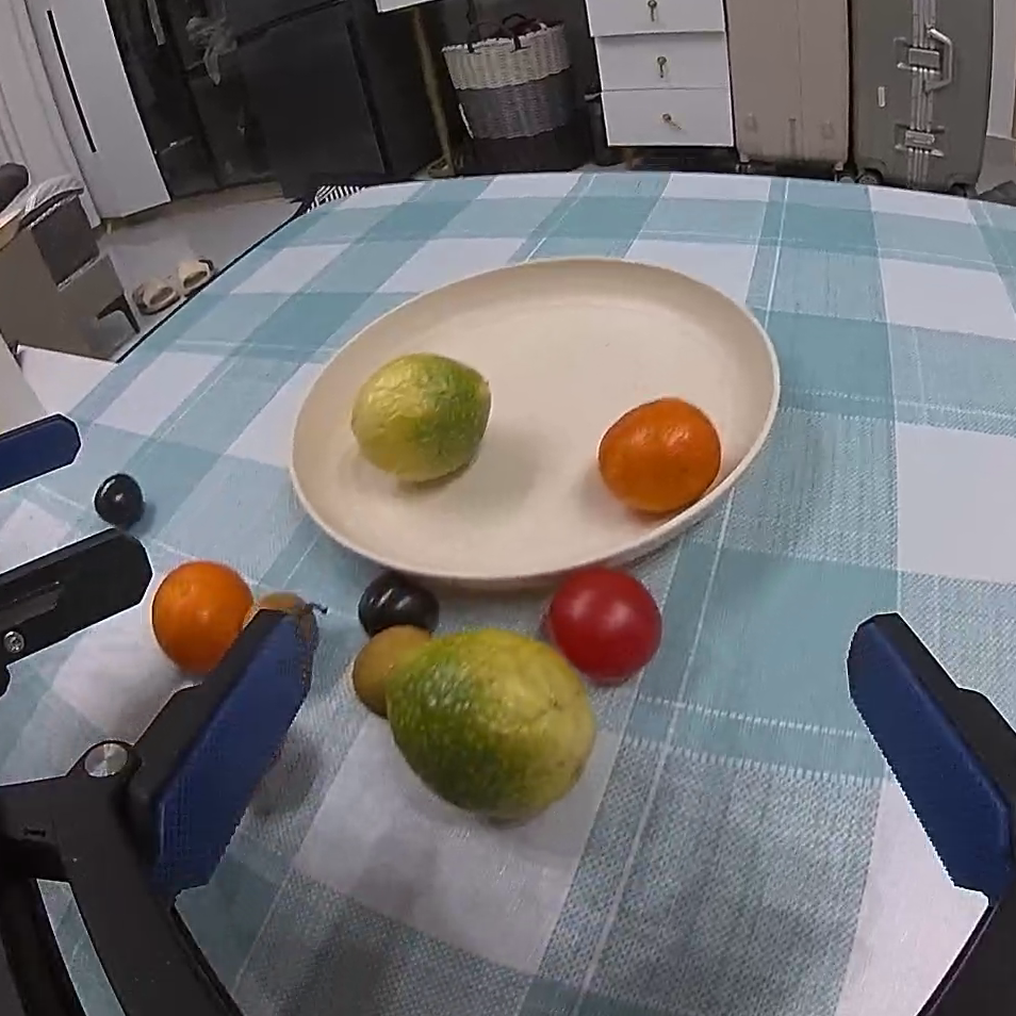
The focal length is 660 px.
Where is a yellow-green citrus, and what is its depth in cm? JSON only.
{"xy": [424, 414], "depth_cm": 24.1}
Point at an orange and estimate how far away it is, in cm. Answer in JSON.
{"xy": [658, 452], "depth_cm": 22.2}
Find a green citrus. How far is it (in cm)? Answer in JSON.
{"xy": [488, 723], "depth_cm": 14.0}
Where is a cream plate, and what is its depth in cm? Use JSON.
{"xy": [339, 494], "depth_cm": 26.0}
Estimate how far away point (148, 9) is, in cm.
185.6
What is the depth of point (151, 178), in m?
2.509
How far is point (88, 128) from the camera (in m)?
2.351
